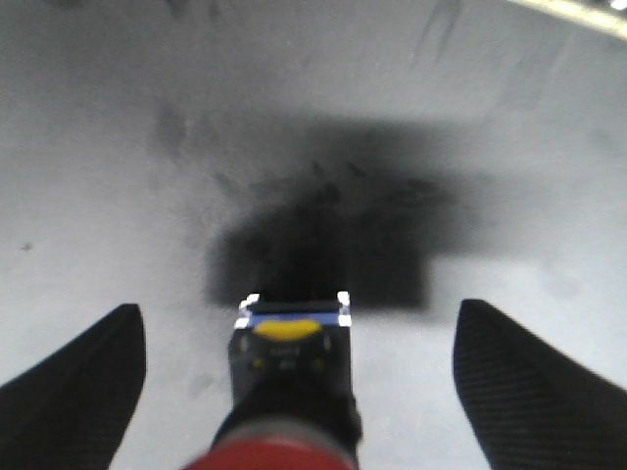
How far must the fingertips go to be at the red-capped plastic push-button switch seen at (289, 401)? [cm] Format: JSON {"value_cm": 2}
